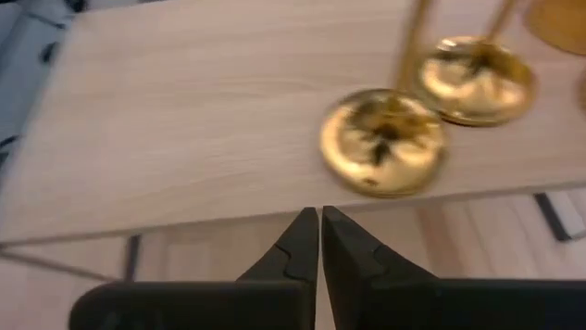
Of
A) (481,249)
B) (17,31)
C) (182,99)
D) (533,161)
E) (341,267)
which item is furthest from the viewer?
(17,31)

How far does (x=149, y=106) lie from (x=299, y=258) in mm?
170

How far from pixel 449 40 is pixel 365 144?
0.104 meters

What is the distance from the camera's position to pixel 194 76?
0.668 ft

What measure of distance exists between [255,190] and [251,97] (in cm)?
6.4

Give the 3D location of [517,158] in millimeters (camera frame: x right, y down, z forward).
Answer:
(114, -3, 152)

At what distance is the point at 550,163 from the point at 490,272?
0.153 meters

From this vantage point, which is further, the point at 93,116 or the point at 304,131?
the point at 93,116

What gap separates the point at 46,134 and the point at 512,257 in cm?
37.6

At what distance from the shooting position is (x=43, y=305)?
0.286 metres

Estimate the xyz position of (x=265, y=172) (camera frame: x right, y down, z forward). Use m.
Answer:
(-0.015, 0.004, 0.164)

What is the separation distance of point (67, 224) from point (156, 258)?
0.486 feet

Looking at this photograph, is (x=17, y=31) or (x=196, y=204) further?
(x=17, y=31)

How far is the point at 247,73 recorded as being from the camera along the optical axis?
0.655 ft

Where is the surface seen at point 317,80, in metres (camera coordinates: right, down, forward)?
(0.016, -0.053, 0.191)

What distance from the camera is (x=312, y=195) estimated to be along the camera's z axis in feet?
0.509

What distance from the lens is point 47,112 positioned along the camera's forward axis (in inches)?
7.92

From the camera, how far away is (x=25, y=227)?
162 mm

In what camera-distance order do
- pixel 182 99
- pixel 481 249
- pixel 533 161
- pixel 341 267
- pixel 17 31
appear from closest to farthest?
1. pixel 341 267
2. pixel 533 161
3. pixel 182 99
4. pixel 481 249
5. pixel 17 31

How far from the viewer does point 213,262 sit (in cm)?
28.8

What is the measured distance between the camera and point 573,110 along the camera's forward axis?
162mm

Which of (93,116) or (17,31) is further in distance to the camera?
(17,31)

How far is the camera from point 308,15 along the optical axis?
220 millimetres
